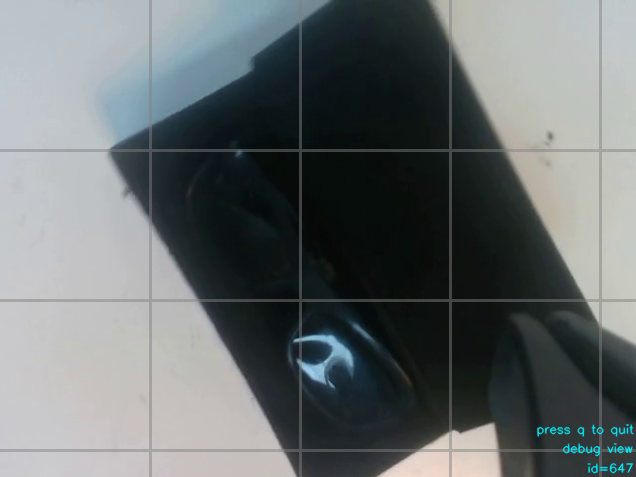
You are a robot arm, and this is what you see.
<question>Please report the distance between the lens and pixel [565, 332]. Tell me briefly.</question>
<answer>Looks like 4.2in.</answer>
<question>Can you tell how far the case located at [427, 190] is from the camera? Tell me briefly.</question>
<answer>Roughly 9.8in.</answer>
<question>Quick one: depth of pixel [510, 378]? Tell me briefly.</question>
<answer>Close to 3.8in.</answer>
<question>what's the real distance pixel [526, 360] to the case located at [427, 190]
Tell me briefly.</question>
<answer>Looks like 6.3in.</answer>
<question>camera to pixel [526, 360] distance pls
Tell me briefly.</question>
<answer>Estimated at 3.8in.</answer>
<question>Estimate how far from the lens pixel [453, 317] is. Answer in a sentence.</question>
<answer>It's roughly 10.1in from the lens.</answer>
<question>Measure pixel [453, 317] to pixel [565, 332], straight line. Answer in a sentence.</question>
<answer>It comes to 5.9in.</answer>
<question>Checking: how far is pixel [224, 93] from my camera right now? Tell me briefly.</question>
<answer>Roughly 10.3in from the viewpoint.</answer>
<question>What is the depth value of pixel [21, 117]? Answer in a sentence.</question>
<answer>The depth is 10.7in.</answer>
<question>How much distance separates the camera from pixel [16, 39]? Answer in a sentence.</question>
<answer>The depth is 10.6in.</answer>
